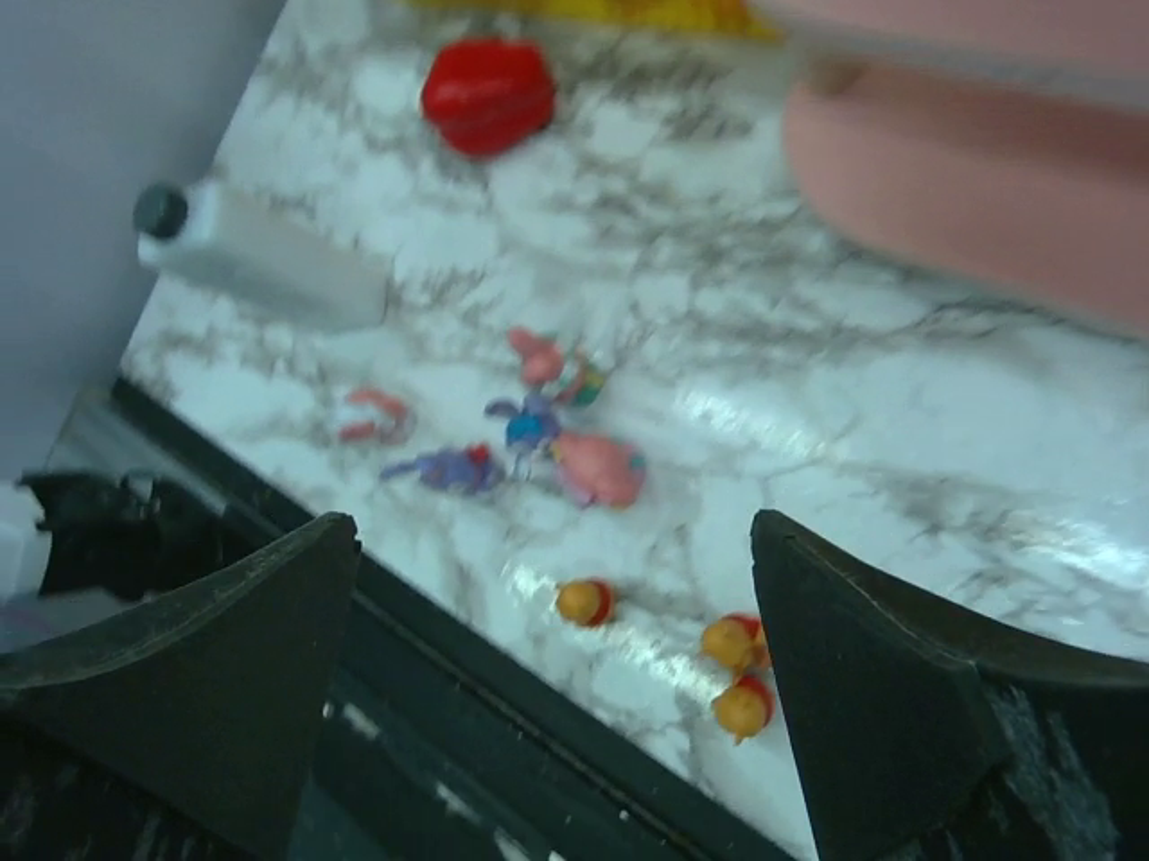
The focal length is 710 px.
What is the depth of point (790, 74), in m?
0.454
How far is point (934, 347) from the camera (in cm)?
38.6
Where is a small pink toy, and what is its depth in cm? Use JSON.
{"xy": [600, 467], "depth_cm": 40.3}
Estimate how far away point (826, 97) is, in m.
0.410
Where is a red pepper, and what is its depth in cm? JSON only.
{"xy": [489, 90], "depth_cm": 49.3}
